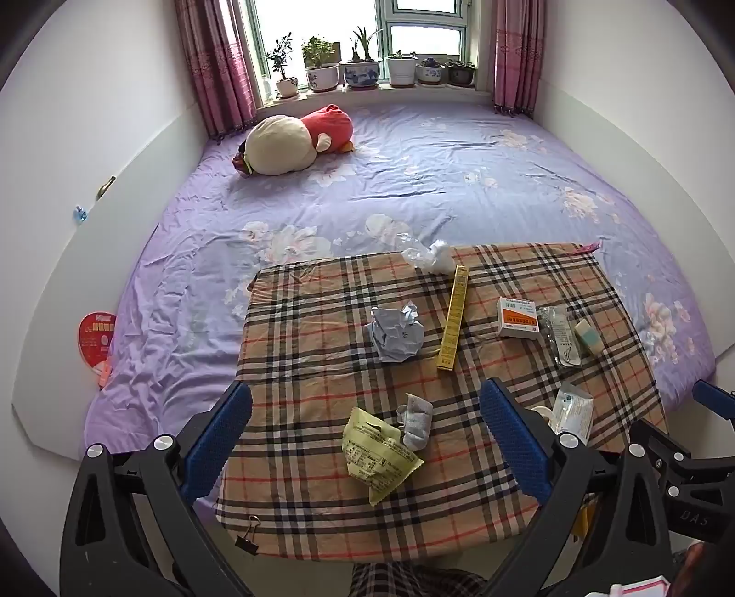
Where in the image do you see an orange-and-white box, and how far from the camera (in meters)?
(519,318), 0.309 meters

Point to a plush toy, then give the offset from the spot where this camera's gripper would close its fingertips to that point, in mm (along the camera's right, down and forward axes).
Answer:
(294, 140), offset (-285, -683, 844)

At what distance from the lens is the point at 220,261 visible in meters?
0.761

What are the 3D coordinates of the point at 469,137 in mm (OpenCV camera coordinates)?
(536, -858, 1215)

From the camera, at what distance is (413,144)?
1.163 metres

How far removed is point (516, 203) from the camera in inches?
34.62

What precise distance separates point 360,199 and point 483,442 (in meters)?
0.854

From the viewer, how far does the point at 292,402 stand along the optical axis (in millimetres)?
290

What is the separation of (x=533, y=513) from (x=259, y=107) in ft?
6.750

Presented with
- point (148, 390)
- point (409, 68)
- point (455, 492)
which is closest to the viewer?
point (455, 492)

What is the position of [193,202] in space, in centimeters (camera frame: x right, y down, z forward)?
(-75.1, -43.4, 100.8)

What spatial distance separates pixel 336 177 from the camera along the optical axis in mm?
1031

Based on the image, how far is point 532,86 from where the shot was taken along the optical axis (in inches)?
46.64

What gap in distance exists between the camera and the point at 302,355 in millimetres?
324

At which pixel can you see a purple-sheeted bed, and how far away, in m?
[414,175], 1.005 m

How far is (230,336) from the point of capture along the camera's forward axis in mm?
614

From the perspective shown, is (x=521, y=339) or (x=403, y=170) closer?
(x=521, y=339)

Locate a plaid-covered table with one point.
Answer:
(322, 515)

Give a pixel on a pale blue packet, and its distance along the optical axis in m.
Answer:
(572, 409), 0.234 m

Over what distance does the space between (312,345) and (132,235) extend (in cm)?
99.9

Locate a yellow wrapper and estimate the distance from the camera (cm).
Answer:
(377, 453), 21.5 cm

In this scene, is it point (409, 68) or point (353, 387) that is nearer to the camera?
point (353, 387)

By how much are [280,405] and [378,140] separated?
51.06 inches
